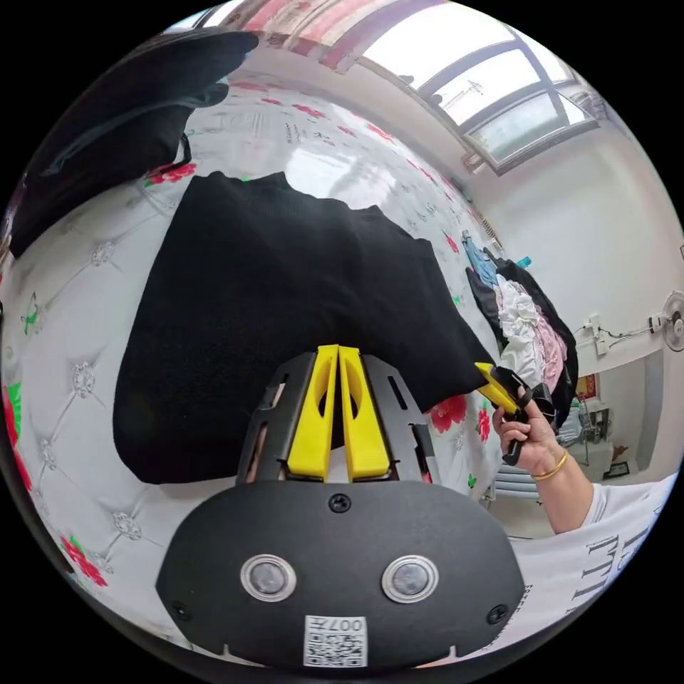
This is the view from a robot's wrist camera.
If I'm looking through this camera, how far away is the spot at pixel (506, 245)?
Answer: Roughly 157.1 cm.
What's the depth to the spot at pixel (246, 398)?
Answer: Roughly 17.1 cm from the viewpoint.
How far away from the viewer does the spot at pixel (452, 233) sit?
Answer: It's 71.5 cm away.
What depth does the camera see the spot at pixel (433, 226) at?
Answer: Somewhere near 59.9 cm.
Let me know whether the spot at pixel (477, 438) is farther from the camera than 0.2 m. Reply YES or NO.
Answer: YES
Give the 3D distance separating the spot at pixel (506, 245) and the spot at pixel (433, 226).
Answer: It's about 184.0 cm.
